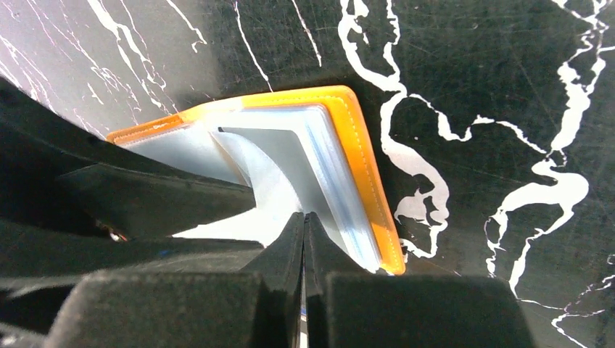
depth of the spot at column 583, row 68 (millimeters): 76
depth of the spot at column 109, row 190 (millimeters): 142
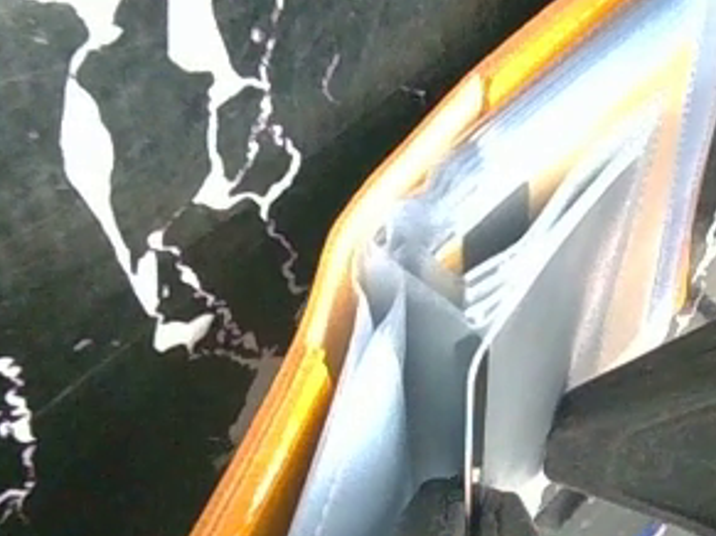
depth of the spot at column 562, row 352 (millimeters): 153
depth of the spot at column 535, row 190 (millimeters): 130
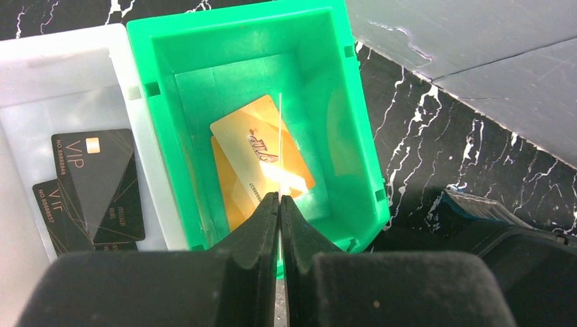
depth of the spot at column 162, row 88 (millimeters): 152
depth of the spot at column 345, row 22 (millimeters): 170
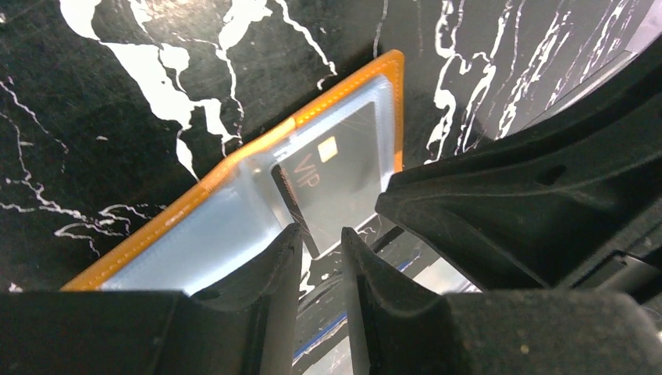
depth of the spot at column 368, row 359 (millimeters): 65
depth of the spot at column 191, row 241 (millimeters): 129
